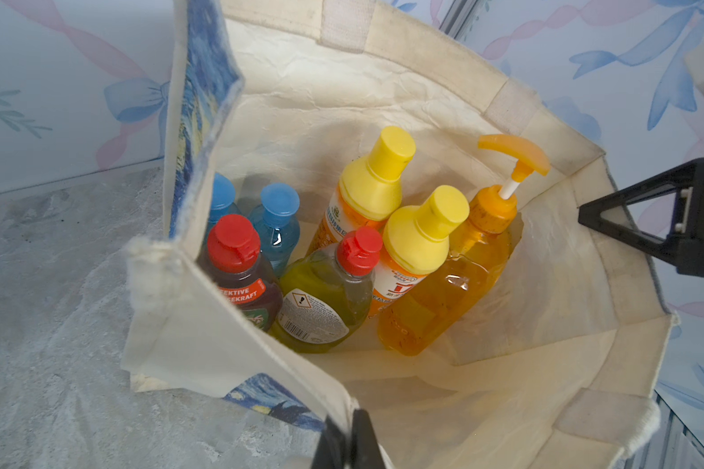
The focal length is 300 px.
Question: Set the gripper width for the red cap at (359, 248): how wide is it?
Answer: About 2.9 cm across.

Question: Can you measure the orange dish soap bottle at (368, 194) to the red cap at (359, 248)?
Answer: Looks like 4.7 cm.

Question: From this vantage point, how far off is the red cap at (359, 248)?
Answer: About 20.8 cm.

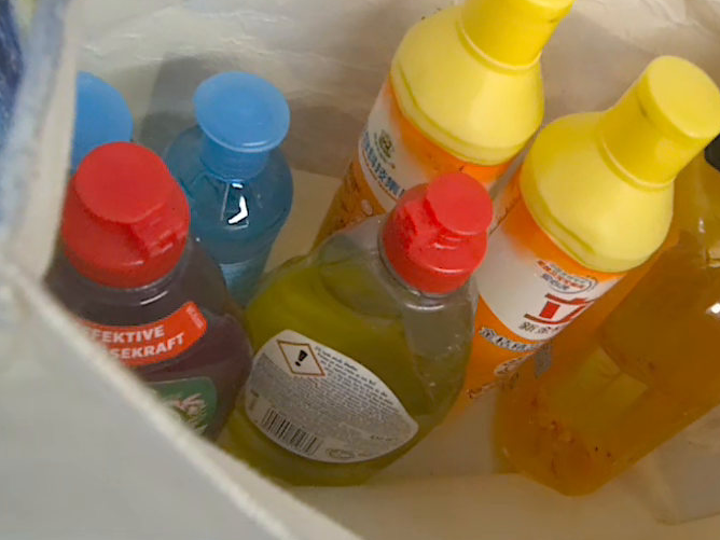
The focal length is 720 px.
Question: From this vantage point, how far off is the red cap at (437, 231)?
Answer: About 20.5 cm.

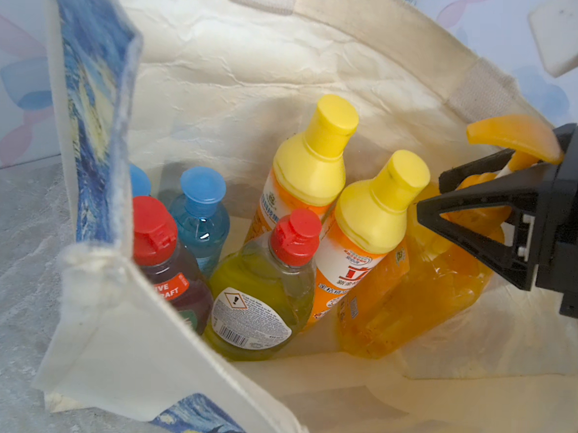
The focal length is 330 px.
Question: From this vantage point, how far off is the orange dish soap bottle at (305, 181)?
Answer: About 22.2 cm.

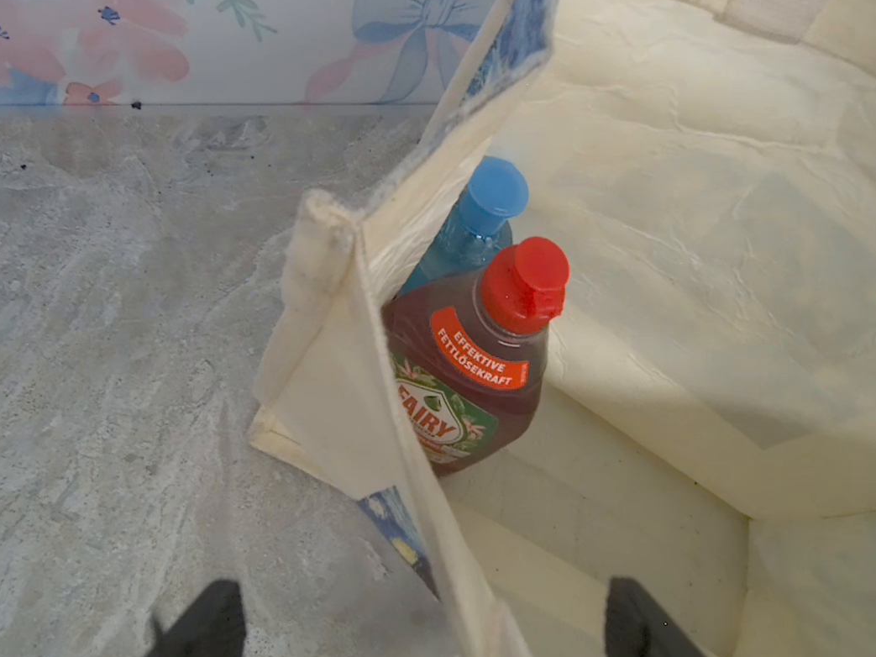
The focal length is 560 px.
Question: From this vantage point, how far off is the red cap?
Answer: About 19.8 cm.

